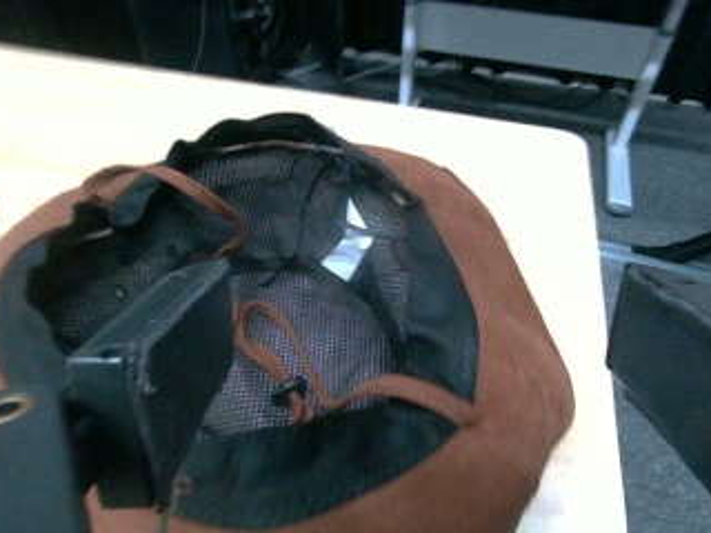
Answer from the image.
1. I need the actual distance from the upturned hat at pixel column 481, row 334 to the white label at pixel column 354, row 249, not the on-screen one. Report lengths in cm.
10.5cm
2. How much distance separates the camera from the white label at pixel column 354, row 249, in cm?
27.8cm
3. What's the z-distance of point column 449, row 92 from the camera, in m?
1.896m
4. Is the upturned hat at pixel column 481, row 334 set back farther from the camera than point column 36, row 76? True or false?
false
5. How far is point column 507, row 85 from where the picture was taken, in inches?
76.6in
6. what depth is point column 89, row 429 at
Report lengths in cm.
6.4cm
